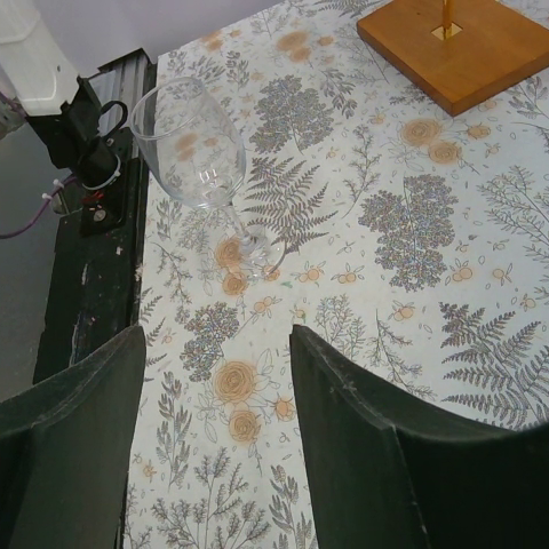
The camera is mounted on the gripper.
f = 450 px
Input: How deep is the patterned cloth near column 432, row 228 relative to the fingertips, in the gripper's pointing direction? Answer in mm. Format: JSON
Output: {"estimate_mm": 223}
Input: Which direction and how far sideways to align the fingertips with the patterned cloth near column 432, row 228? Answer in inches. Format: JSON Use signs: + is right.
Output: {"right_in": 7.7}
